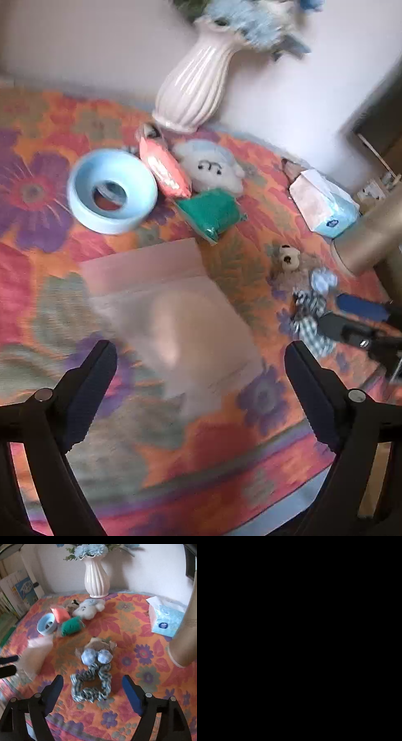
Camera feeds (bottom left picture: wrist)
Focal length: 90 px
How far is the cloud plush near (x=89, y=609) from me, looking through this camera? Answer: 0.222 m
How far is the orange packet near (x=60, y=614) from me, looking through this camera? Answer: 0.218 m
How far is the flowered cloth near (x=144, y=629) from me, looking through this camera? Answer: 0.200 m
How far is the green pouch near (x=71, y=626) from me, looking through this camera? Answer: 0.198 m
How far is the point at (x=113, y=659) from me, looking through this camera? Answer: 0.163 m
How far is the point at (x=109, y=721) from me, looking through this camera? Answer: 0.099 m
